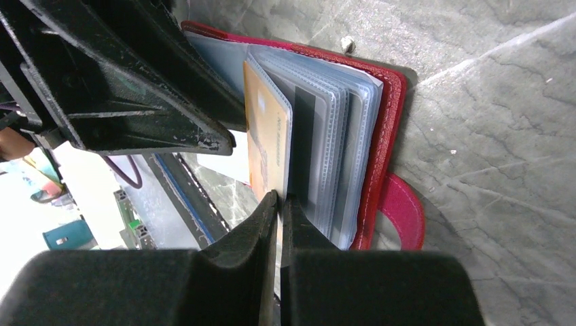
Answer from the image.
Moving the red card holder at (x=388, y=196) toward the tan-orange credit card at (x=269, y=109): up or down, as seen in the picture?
up
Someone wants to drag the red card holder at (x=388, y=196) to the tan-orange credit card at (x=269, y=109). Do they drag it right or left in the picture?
left
